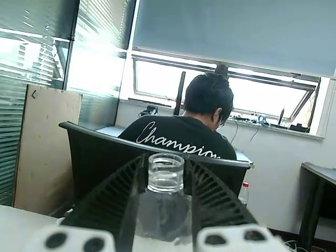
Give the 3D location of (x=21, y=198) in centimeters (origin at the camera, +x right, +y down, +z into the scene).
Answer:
(-66.4, 34.5, 110.5)

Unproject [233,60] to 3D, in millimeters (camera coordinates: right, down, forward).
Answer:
(597, -546, 2088)

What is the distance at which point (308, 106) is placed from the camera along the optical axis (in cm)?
211.6

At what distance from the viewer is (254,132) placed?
205.7 cm

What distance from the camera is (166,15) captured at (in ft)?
7.121

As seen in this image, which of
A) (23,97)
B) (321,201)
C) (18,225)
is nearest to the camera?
(18,225)

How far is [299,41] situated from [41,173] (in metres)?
2.091

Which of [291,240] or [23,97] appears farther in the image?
[291,240]

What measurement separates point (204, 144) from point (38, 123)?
0.804 meters

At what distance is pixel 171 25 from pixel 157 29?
130 millimetres

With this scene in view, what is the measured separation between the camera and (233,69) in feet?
7.298

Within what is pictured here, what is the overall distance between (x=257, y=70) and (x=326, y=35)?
1.886ft

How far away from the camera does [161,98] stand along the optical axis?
2308mm

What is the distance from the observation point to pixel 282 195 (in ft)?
6.621

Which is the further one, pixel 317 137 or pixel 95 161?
pixel 317 137

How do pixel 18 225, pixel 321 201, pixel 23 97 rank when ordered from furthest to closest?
pixel 321 201
pixel 23 97
pixel 18 225

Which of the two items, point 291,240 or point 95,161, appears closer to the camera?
point 95,161

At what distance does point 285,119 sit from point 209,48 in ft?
3.077

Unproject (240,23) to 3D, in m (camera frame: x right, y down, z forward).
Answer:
(0.644, -0.850, 2.039)

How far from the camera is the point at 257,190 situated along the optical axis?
205.4cm

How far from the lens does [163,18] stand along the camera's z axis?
2180mm

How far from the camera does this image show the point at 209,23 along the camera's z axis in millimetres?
2097

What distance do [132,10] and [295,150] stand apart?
6.236 feet
